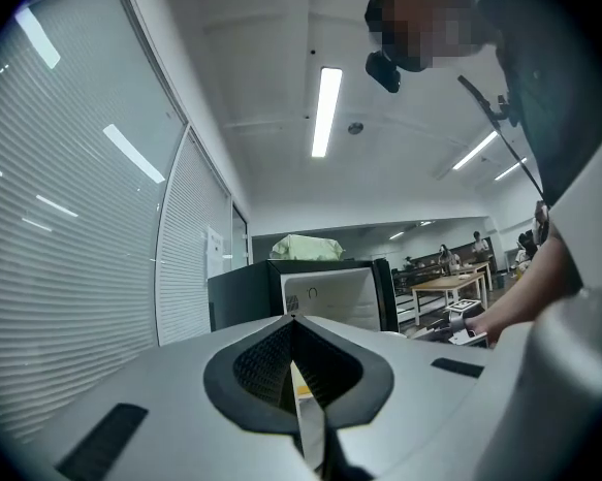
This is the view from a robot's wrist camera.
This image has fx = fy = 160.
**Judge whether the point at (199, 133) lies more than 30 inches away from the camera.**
Yes

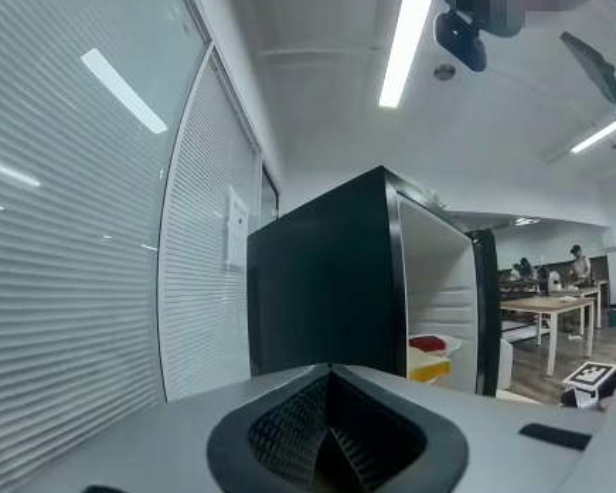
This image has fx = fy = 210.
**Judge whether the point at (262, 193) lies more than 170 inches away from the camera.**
No

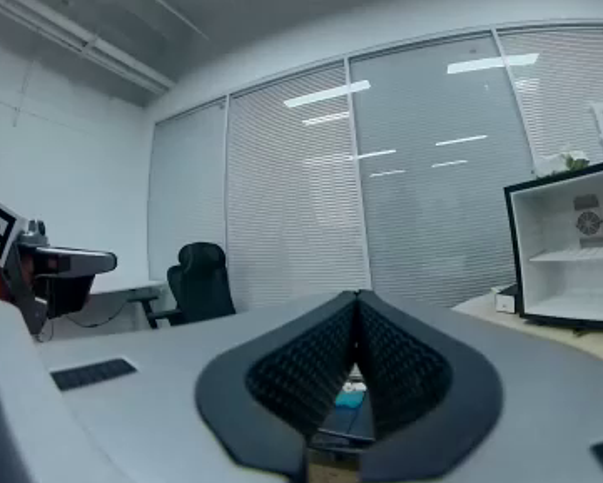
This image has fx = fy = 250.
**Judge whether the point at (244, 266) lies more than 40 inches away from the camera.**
Yes

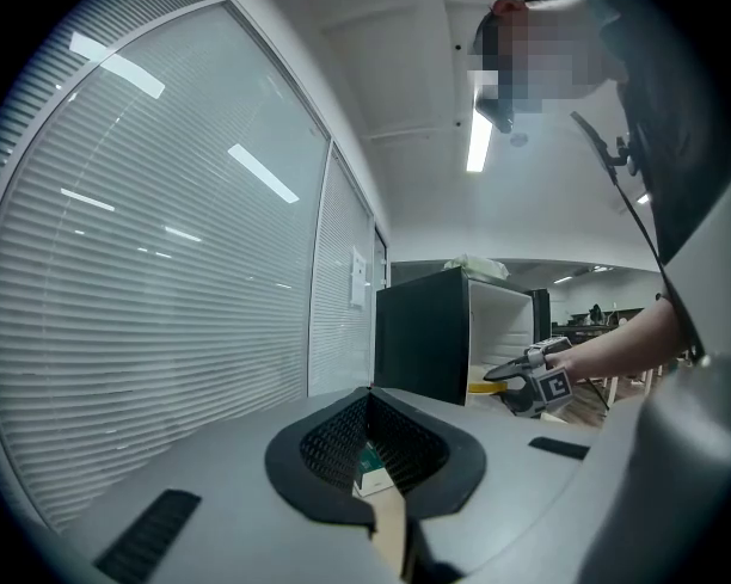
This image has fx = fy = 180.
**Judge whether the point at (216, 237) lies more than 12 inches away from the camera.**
Yes

